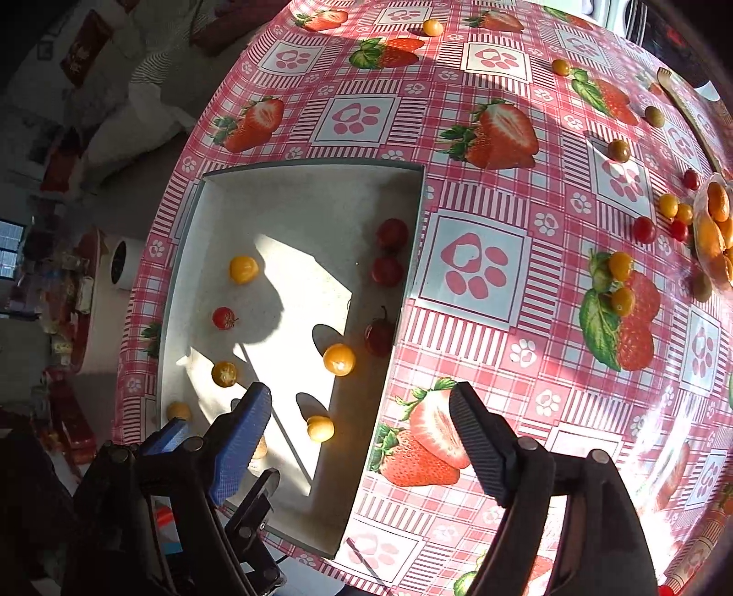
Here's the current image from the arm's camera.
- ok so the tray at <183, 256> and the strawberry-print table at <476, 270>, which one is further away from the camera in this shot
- The tray is farther.
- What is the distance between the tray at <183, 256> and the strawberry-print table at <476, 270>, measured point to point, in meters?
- Around 0.254 m, point to point.
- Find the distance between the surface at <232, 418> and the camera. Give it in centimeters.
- 8.5 cm or so.
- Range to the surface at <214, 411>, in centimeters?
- Maybe 23.2 cm.
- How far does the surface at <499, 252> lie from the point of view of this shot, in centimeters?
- I'd say 17.6 cm.
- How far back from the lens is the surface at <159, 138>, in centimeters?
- It's 96.5 cm away.
